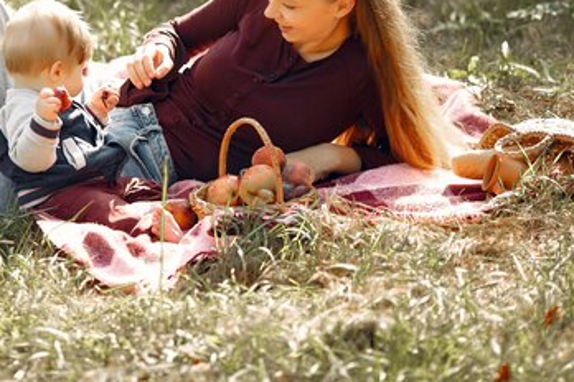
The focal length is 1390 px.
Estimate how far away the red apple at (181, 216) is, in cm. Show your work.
Endpoints: (170, 200), (191, 228)
Physical size ≈ 10.0 cm
Size in pixels = √((191 - 170)² + (228 - 200)²) = 35 px
Distance from the camera = focal length × physical size / size in pixels = 1390 × 10.0 / 35 = 397.1 cm
